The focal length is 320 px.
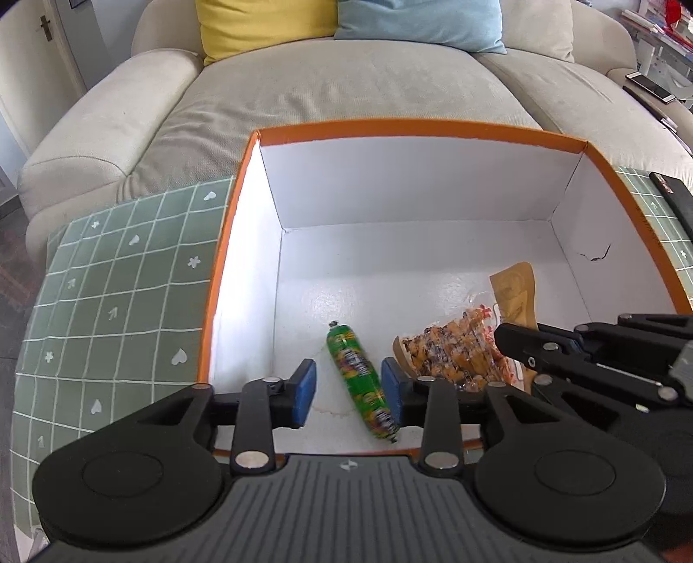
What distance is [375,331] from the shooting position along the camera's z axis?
0.808ft

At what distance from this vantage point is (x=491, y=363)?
0.172 meters

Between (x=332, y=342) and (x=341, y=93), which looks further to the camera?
(x=341, y=93)

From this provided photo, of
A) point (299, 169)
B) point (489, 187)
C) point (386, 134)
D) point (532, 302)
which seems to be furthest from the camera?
point (489, 187)

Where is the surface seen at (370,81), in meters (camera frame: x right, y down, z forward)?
(0.037, -0.353, 0.466)

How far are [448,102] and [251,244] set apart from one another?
41.9cm

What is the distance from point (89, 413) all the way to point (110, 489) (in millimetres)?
266

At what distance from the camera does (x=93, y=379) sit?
0.744 ft

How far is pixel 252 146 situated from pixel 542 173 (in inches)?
9.75

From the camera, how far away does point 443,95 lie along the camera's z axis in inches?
17.53

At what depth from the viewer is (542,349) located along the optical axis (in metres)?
0.122

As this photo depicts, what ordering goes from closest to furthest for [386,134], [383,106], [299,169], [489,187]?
[386,134]
[299,169]
[489,187]
[383,106]

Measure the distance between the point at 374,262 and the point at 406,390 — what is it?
0.183m

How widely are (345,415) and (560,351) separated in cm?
14.9

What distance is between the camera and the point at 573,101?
477mm

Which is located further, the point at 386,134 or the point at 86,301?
the point at 86,301

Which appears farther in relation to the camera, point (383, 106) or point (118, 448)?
point (383, 106)

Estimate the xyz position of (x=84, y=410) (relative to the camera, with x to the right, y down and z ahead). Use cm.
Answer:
(-24.7, 11.2, 21.0)

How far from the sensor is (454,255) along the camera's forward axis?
0.280 meters

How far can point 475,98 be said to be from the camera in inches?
17.72

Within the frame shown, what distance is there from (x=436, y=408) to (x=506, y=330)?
92 millimetres

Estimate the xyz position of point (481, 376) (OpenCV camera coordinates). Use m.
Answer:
(0.077, 0.050, 0.171)

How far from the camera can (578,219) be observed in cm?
24.6
